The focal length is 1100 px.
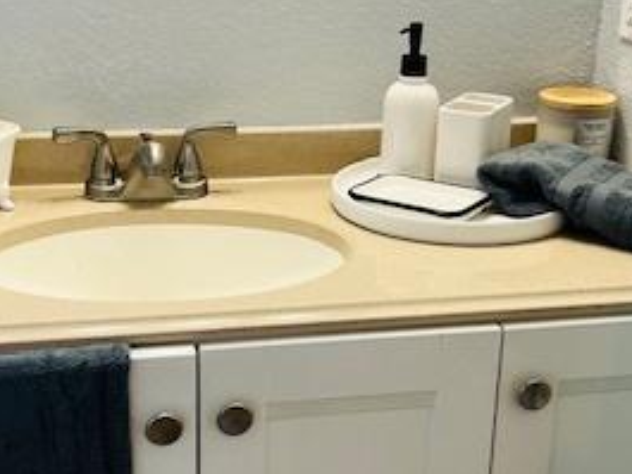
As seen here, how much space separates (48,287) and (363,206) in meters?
0.39

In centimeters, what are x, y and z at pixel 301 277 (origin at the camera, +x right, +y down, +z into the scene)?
(-2, 5, 136)

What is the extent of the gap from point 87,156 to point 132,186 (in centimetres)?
9

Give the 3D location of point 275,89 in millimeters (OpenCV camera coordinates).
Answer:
(-55, -199, 1488)

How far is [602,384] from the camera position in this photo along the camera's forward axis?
118 centimetres

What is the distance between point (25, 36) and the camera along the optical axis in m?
1.39

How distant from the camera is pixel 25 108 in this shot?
1.42m

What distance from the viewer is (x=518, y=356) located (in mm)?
1141

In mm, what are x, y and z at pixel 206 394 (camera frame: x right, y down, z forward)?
(-107, 153, 1069)

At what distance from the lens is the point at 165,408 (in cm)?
106

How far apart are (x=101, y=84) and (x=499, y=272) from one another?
0.58 meters

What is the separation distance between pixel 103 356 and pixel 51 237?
0.37 meters

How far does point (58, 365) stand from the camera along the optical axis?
3.32 ft

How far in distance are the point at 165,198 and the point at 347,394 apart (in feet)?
1.41

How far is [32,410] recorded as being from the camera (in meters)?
1.02

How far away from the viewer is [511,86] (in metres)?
1.57

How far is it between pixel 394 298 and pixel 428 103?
365 millimetres

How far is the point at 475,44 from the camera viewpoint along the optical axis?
153 cm

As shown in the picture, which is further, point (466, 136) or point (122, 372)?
point (466, 136)

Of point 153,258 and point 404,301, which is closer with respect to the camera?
point 404,301

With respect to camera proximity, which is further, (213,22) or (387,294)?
(213,22)
